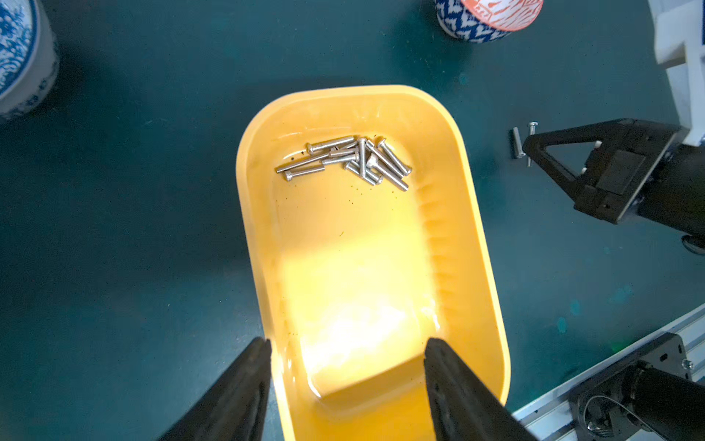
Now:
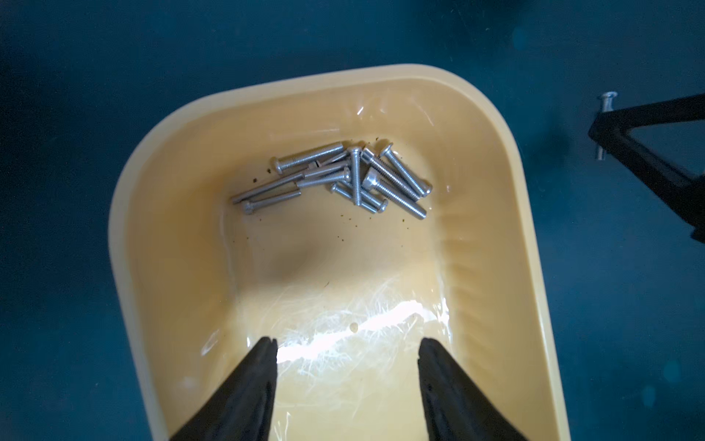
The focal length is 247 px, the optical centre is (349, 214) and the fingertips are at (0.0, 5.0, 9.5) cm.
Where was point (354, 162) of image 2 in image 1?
[361, 148]
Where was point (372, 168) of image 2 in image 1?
[373, 153]
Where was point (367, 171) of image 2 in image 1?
[369, 156]
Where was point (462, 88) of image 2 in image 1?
[432, 102]
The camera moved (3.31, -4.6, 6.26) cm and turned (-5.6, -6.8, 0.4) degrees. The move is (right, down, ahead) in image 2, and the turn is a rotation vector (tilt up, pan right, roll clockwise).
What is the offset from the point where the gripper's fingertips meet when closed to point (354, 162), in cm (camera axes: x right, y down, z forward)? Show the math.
Match in image 1: (361, 148)
Lens distortion: small, but non-square pixels can throw off triangulation
Depth by eye ≈ 14.9 cm
Right of the camera ≈ 0.3 cm
Down from the camera ≈ -2.9 cm
From the fingertips = (right, down, depth) − fingertips = (0.3, -2.9, 14.9) − (0.0, 5.0, 9.5) = (0.3, -7.9, 5.4) cm
Is that point where the fingertips would close? no
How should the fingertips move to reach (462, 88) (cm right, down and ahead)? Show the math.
Match in image 1: (432, 102)
Lens distortion: small, but non-square pixels can throw off triangulation
Depth by eye ≈ 10.0 cm
Right of the camera ≈ 4.6 cm
Down from the camera ≈ -4.8 cm
From the fingertips = (right, down, depth) − fingertips = (4.6, -4.8, 10.0) − (0.0, 5.0, 9.5) = (4.6, -9.8, 0.5) cm
Is that point where the fingertips would close? no
